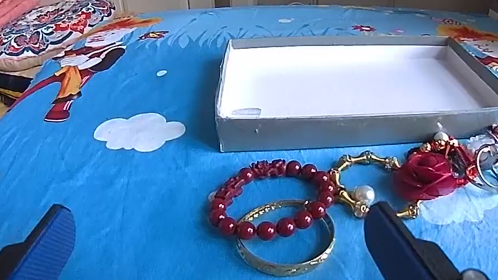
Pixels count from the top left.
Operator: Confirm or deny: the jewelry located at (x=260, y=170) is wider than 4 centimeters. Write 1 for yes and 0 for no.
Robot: 1
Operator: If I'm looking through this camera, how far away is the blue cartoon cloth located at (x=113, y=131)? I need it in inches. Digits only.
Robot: 12.7
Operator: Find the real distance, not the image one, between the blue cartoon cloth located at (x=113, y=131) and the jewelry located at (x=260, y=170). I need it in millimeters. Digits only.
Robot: 152
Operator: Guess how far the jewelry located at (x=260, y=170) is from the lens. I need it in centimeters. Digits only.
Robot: 25.0
